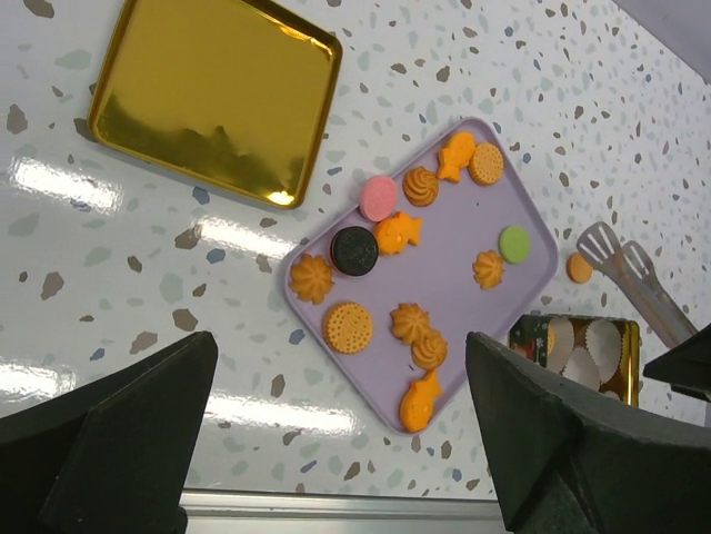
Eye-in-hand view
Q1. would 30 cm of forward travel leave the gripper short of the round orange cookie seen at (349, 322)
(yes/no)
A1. no

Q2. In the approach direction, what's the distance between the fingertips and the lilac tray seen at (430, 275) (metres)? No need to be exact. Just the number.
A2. 0.22

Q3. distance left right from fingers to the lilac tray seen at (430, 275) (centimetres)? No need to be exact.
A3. right by 8

